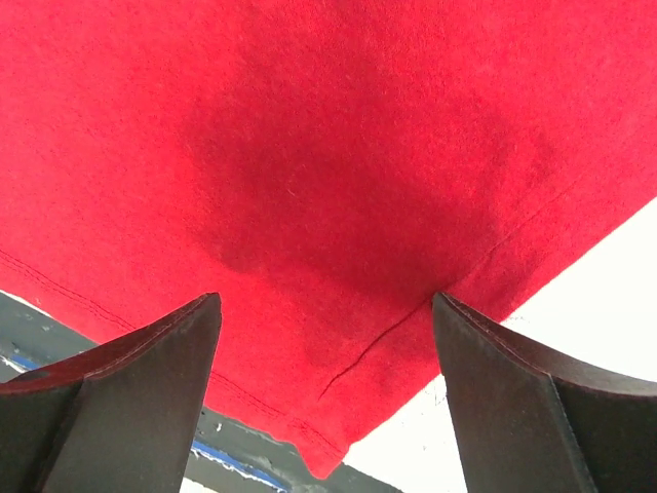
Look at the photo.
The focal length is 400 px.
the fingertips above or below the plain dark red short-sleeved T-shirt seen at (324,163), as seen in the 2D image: Below.
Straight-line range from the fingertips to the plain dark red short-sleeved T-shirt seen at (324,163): 5.1 cm.
